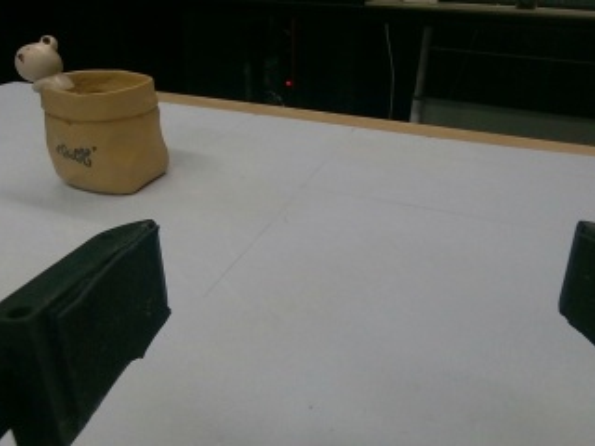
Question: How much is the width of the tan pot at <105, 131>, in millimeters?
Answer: Roughly 79 millimeters.

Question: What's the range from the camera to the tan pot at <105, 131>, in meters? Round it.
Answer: It's roughly 0.27 meters from the lens.

